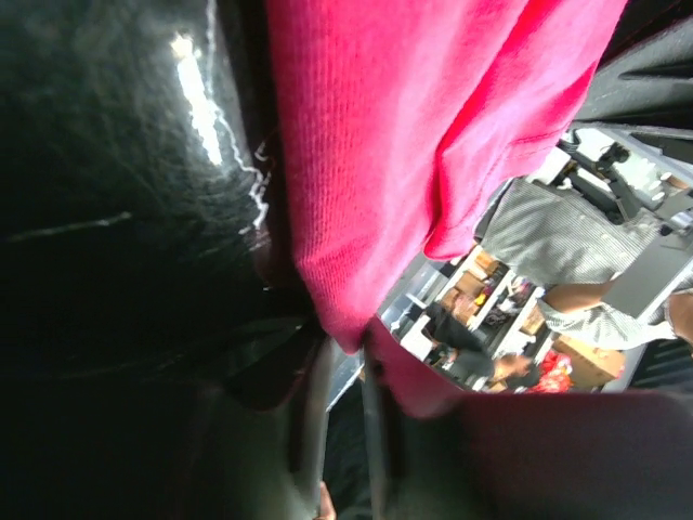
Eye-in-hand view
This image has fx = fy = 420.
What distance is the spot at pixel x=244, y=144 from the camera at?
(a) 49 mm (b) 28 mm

(a) 49 mm

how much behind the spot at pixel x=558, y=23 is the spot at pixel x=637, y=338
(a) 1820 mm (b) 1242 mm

(b) 1242 mm

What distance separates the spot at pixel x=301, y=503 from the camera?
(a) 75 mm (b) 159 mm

(a) 75 mm

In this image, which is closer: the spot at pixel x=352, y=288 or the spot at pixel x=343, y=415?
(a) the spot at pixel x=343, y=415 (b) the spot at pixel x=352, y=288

(b) the spot at pixel x=352, y=288

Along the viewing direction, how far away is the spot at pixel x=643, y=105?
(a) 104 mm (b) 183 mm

(b) 183 mm

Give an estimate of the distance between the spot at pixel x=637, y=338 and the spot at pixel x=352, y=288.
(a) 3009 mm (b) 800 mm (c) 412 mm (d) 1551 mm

(d) 1551 mm

